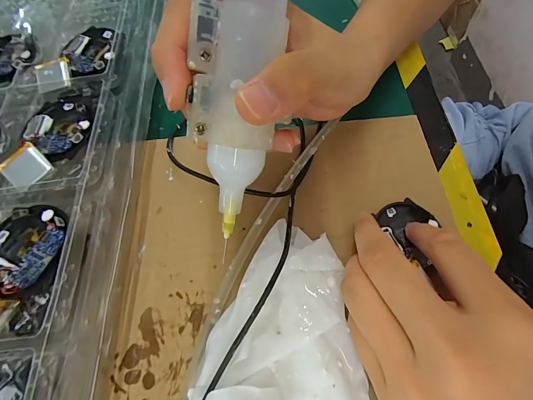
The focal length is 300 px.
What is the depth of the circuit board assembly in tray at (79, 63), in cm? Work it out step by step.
Edges: (33, 71), (115, 42)
True size: about 5.9 cm
Size in pixels = sqrt((115 - 33)^2 + (71 - 42)^2) = 87 px
Depth = focal length * true size / size in pixels = 300 * 5.9 / 87 = 20.3 cm
